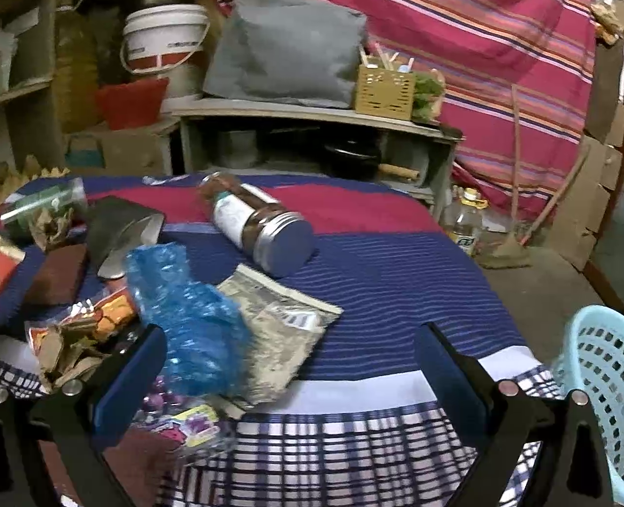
Question: For this image, determine the depth of the spot at pixel (315, 354).
Answer: 0.203 m.

Question: For this image, determine the depth of the spot at pixel (177, 259).
Answer: 0.191 m.

Question: For this image, determine the depth of the spot at pixel (221, 299).
Answer: 0.158 m.

